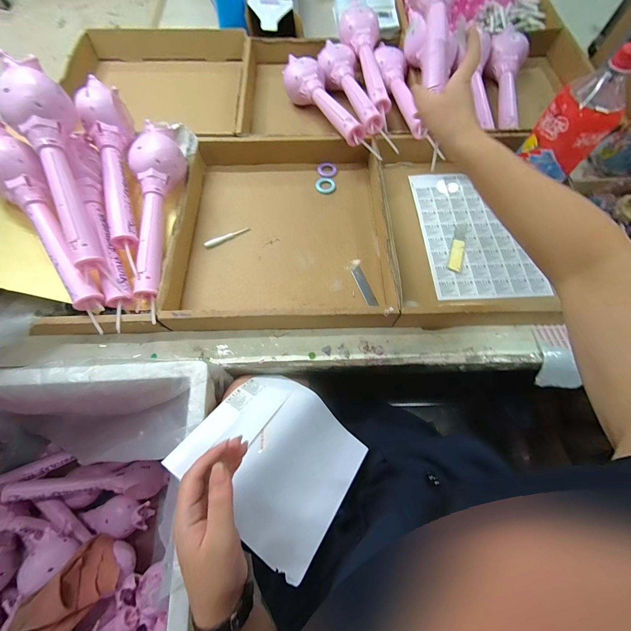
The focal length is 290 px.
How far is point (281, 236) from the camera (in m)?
0.480
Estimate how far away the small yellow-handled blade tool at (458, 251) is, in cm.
51.7
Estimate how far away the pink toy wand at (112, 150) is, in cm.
46.9
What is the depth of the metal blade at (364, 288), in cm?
49.0
